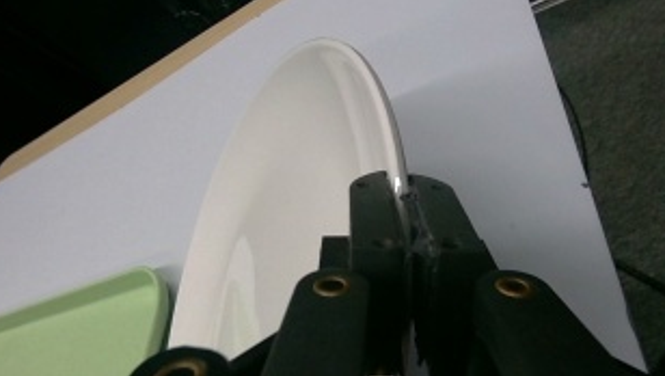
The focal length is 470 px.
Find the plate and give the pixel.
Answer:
(294, 186)

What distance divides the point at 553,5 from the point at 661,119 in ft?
1.49

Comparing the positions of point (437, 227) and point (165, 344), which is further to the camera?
point (165, 344)

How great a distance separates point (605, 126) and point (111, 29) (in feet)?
5.14

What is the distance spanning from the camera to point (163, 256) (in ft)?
1.01

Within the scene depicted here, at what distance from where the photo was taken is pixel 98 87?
5.430 feet

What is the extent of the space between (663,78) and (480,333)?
1050 mm

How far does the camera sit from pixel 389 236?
3.23 inches

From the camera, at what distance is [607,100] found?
923 mm

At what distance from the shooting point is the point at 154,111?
1.448ft

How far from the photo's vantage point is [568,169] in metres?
0.18

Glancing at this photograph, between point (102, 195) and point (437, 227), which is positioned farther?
point (102, 195)

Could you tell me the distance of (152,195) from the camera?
35.8 cm

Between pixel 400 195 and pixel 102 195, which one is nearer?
pixel 400 195

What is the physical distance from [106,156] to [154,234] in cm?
16.6

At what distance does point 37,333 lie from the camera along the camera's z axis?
1.131ft

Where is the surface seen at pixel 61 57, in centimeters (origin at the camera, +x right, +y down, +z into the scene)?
(-88.0, -42.6, 156.6)

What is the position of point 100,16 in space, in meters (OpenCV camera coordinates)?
(-0.785, -0.583, 1.624)
